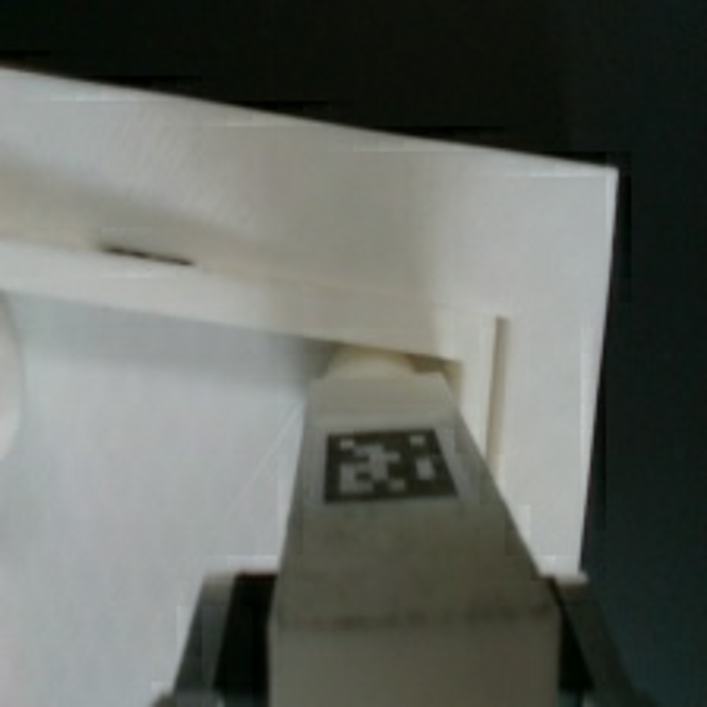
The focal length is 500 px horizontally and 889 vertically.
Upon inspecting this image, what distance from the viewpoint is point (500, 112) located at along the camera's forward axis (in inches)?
5.19

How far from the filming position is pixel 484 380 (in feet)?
0.372

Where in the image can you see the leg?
(386, 475)

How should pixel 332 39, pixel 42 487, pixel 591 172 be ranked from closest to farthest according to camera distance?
pixel 591 172 → pixel 332 39 → pixel 42 487

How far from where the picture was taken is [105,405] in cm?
14.8

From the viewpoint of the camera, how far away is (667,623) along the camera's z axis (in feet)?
0.474

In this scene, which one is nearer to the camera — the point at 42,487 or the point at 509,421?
the point at 509,421

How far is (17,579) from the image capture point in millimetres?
157

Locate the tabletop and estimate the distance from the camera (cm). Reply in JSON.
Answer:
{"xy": [664, 364], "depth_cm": 13.6}

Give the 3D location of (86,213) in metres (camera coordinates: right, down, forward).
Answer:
(-0.062, -0.017, 0.115)

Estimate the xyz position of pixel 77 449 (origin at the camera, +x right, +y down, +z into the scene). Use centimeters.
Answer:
(-8.5, 1.7, 15.0)

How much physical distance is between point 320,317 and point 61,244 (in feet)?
0.201

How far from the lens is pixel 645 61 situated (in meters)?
0.128

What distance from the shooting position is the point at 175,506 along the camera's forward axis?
0.150 meters

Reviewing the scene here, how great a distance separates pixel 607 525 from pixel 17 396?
0.566ft

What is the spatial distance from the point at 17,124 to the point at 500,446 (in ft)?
0.381

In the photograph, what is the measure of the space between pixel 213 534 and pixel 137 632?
0.031 m

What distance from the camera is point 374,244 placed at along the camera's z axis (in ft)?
0.366

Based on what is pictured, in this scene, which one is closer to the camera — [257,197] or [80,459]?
[257,197]
